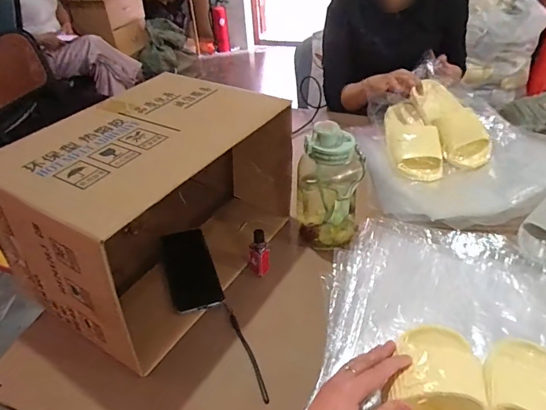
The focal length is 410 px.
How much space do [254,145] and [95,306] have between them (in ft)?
1.22

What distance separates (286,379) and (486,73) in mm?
2332

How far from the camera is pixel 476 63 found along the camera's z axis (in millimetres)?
2366

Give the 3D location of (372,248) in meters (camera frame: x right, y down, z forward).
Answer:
(0.156, 0.069, 0.652)

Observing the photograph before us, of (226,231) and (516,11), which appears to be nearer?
(226,231)

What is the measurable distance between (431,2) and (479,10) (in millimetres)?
1390

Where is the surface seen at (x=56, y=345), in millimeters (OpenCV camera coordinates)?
(-315, 204, 584)

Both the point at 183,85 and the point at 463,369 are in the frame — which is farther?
the point at 183,85

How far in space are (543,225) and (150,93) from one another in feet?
2.28

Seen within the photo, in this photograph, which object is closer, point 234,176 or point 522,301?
point 522,301

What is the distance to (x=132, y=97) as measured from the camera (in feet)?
2.21

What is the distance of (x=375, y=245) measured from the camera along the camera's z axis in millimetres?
656

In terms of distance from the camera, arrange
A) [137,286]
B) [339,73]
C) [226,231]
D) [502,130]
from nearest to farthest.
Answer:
[137,286] < [226,231] < [502,130] < [339,73]

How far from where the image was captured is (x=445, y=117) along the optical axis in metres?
0.93

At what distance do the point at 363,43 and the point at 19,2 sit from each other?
1566 mm

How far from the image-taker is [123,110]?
2.062 feet

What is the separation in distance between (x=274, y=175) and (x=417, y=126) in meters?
0.39

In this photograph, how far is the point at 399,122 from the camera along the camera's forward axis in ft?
3.22

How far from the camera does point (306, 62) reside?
156.2cm

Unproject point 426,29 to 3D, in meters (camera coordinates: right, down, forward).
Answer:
(0.413, -0.473, 1.130)

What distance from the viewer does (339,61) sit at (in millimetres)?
1225

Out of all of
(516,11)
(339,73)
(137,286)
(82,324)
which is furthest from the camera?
(516,11)

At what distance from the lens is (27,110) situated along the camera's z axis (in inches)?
78.22
